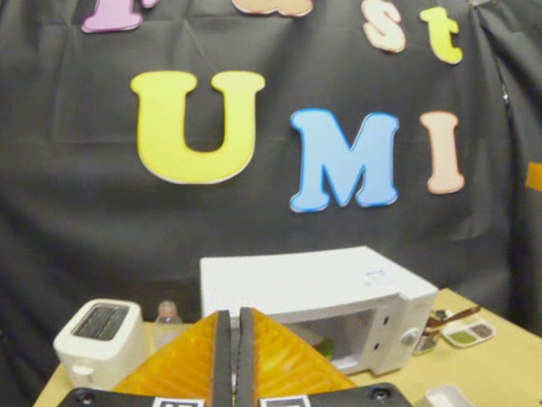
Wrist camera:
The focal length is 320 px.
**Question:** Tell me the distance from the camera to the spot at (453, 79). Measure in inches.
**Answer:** 39.6 inches

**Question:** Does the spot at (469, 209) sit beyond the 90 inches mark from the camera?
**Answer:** no

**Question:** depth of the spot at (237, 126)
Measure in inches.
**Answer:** 30.7 inches

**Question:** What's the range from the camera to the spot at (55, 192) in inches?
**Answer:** 26.0 inches

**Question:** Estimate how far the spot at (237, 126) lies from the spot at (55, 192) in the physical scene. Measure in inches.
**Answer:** 20.7 inches

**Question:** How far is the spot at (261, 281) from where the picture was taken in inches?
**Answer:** 22.5 inches

